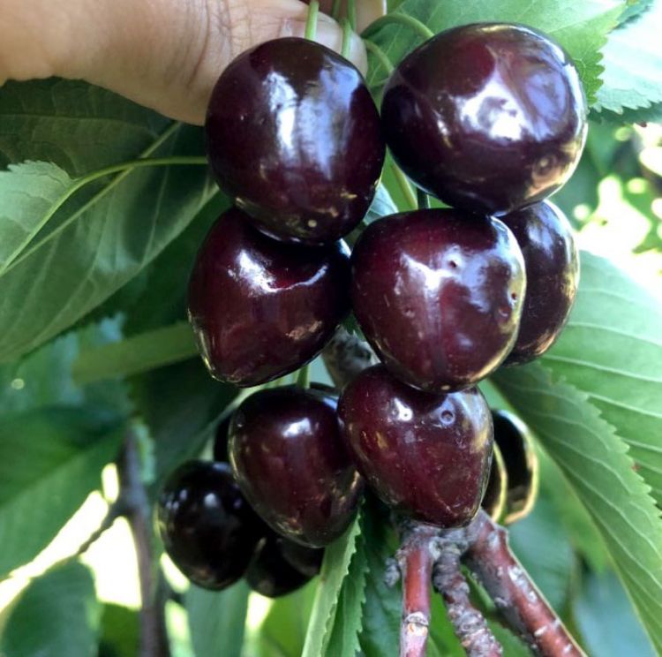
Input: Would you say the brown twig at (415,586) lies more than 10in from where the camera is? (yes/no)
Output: No
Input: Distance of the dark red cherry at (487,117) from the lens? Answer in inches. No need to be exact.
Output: The dark red cherry at (487,117) sits about 7in away.
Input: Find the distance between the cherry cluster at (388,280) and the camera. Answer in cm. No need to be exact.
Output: Its depth is about 19cm.
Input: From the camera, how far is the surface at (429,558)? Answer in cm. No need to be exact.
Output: It's roughly 22cm from the lens.
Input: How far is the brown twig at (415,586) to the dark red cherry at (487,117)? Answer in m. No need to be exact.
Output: Close to 0.07m.
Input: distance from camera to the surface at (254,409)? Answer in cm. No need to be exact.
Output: Close to 22cm.
